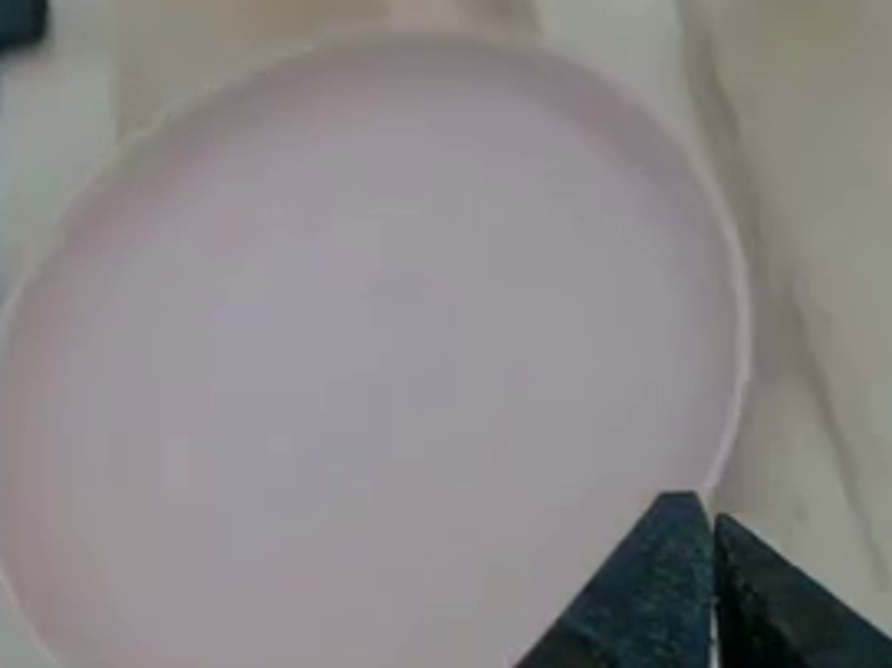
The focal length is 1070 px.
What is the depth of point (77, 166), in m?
0.331
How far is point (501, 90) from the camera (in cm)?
29.5
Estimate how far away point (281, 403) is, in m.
0.279
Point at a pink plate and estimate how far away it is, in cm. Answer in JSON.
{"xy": [373, 343], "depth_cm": 28.1}
